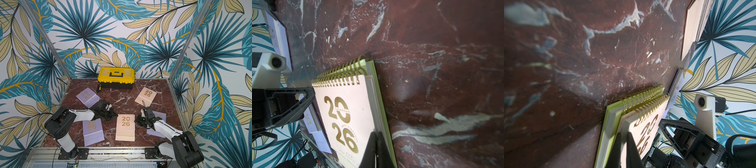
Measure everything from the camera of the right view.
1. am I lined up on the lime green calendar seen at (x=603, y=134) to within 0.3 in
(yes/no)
No
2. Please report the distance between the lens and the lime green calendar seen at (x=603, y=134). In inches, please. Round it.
4
